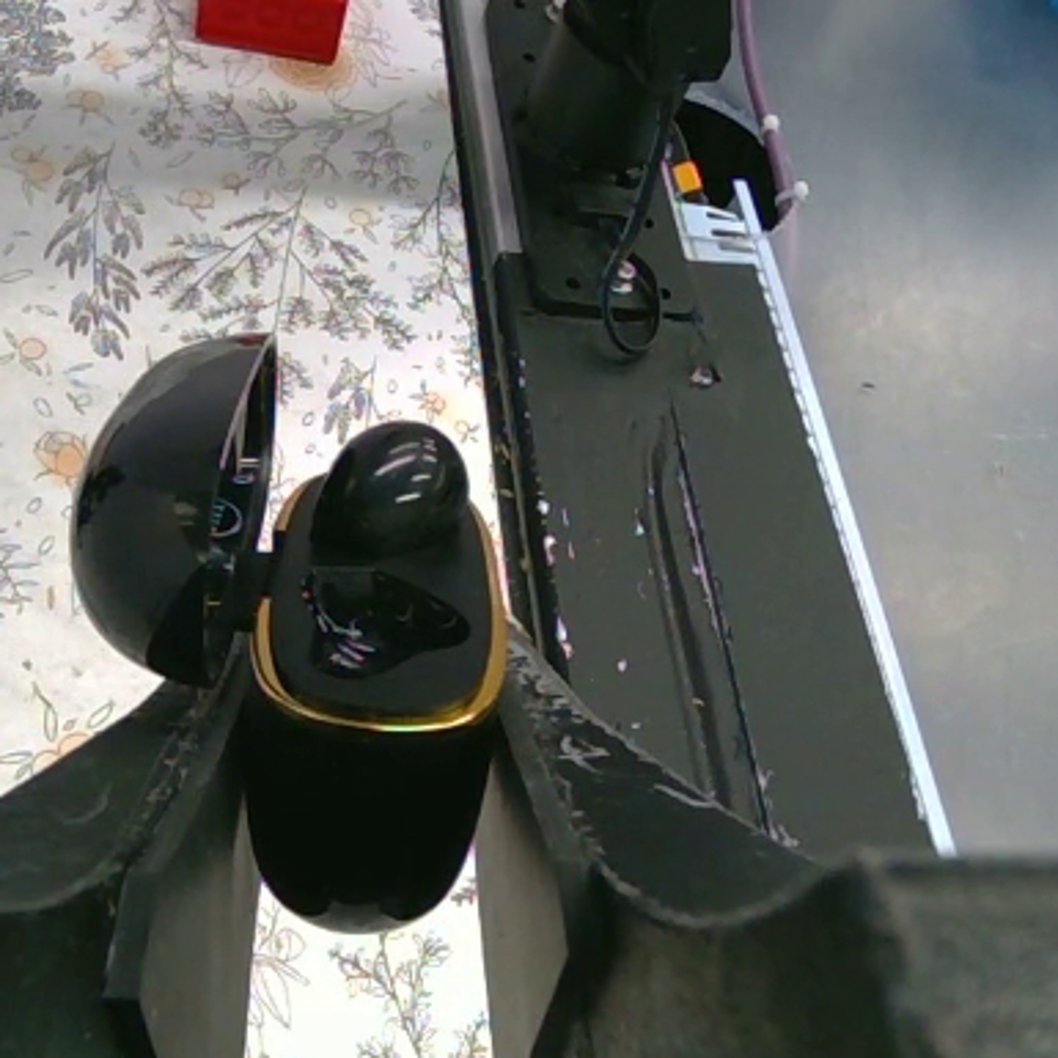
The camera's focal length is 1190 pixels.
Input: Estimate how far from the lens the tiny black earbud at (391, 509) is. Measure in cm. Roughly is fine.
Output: Approx. 12 centimeters.
